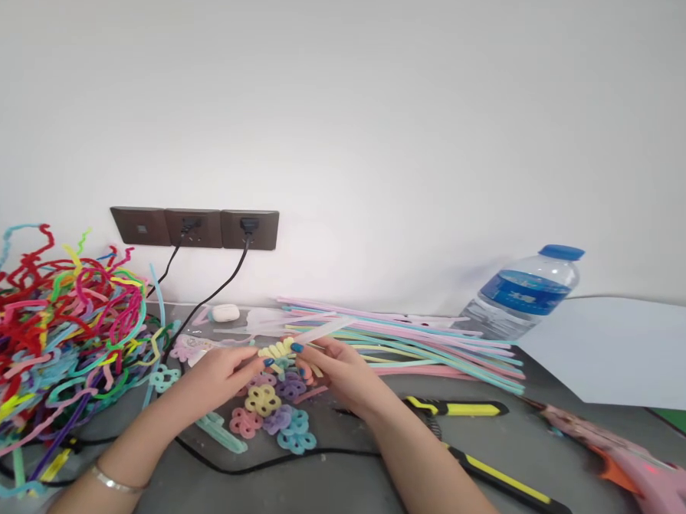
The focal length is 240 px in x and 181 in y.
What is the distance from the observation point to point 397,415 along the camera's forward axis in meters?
0.263

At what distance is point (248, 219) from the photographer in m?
0.325

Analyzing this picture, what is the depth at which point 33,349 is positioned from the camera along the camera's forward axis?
0.140 m

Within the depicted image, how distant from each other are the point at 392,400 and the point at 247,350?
15.4 cm

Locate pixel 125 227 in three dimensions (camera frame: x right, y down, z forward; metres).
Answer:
(-0.320, -0.063, 0.277)

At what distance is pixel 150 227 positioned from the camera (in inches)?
11.41

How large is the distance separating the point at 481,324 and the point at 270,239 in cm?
36.5

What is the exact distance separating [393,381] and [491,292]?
21.5 cm

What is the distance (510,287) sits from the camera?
426mm

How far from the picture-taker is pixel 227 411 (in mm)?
271

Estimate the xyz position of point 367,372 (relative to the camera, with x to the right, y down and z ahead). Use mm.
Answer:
(24, 164, 286)

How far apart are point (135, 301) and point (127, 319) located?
1.35 inches

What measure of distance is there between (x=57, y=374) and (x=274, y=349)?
24.7 cm

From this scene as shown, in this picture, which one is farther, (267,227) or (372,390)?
(267,227)

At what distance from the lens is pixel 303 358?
27.7 cm

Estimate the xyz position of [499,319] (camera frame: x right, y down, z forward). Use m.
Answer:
(0.206, 0.121, 0.465)

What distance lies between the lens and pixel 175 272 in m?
0.382

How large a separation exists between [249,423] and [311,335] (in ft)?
0.504

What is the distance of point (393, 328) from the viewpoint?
1.394 feet
